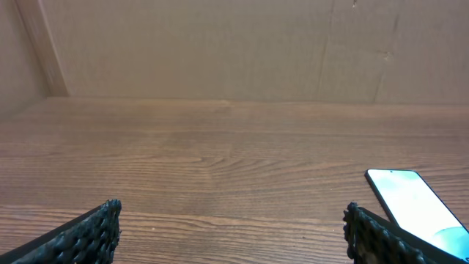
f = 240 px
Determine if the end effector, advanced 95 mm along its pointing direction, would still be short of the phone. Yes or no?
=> Yes
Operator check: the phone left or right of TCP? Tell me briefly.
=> In this image, the phone sits on the gripper's right.
